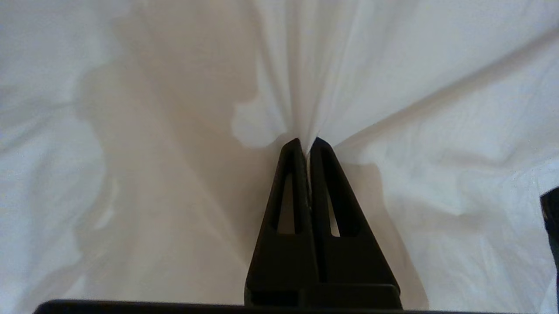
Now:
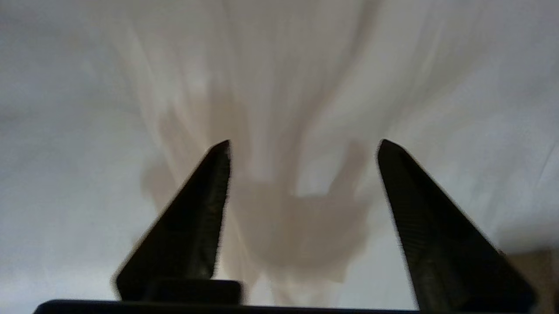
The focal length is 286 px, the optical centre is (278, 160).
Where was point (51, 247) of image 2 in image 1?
out of view
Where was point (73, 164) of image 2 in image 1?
out of view
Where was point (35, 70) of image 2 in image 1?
out of view
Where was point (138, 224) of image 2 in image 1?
out of view
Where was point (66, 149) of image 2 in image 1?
out of view
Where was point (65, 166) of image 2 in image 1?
out of view
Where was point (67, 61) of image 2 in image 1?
out of view
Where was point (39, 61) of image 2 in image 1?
out of view
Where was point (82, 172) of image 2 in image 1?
out of view
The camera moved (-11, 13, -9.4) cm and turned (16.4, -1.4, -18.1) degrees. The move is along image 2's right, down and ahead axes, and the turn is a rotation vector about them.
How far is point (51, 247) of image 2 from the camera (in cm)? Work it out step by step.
Match in image 1: out of view, so can't triangulate
Depth: about 26.7 cm
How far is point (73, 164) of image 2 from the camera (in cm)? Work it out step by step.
Match in image 1: out of view, so can't triangulate
Depth: about 28.3 cm
